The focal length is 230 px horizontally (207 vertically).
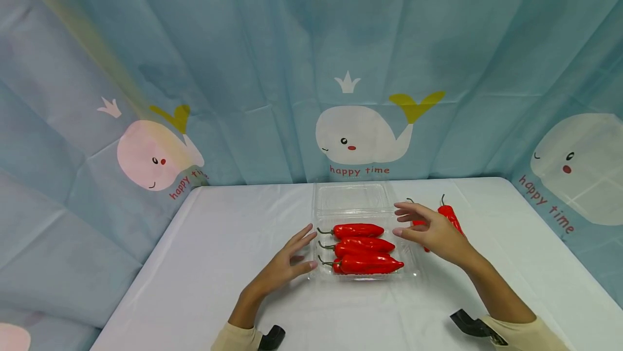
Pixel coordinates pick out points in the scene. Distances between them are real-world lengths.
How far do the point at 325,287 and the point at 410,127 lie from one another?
0.460m

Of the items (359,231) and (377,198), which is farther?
(377,198)

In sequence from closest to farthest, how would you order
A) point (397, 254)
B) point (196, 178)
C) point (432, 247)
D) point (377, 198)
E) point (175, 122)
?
1. point (432, 247)
2. point (397, 254)
3. point (175, 122)
4. point (377, 198)
5. point (196, 178)

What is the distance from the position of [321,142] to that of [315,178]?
150mm

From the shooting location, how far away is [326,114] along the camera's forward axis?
1.866ft

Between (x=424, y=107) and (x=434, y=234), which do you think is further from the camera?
(x=424, y=107)

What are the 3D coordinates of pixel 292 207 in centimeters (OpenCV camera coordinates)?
(-7.6, 10.7, 67.4)

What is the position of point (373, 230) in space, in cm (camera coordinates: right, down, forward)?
(13.9, 15.1, 56.3)

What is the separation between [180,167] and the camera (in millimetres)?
709

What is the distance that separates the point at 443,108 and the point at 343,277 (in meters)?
0.487

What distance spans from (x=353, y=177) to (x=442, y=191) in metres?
0.262

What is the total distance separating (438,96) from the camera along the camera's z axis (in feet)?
1.651

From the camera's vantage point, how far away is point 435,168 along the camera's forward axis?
2.301 feet

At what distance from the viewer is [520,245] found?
1.739 ft

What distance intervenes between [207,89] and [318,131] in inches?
11.22

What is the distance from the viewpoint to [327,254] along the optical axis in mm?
543

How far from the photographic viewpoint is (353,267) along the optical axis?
1.465 feet

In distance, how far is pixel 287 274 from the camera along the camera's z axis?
426 mm

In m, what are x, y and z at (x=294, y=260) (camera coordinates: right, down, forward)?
(-0.057, 0.226, 0.545)

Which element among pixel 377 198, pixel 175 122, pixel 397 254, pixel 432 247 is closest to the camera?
pixel 432 247

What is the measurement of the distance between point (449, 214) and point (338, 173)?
1.069ft

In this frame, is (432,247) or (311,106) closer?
(432,247)

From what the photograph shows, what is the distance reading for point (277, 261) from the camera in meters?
0.449
